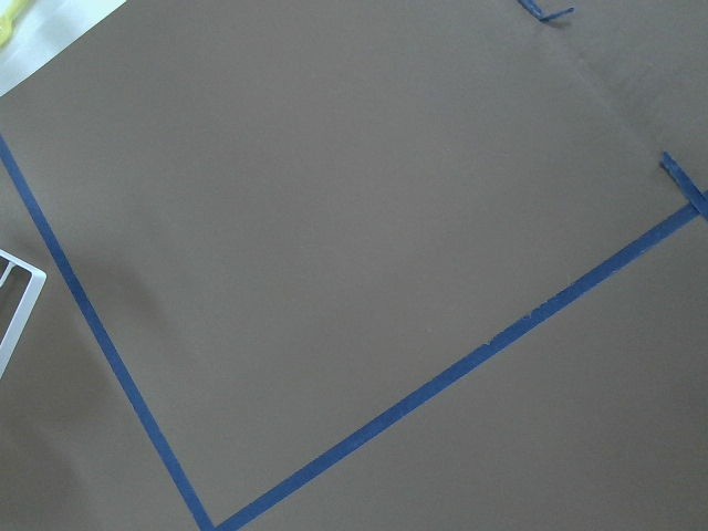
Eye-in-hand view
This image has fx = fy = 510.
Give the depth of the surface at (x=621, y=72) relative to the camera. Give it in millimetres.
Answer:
About 355 mm.
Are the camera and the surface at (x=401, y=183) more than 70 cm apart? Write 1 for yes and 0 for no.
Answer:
0
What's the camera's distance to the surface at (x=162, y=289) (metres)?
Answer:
About 0.389 m.
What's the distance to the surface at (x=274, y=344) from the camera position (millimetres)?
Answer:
About 369 mm.
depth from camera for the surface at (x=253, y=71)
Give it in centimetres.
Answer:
About 40.1 cm.
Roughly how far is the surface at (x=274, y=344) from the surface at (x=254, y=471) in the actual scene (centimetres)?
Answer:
About 8.9 cm.
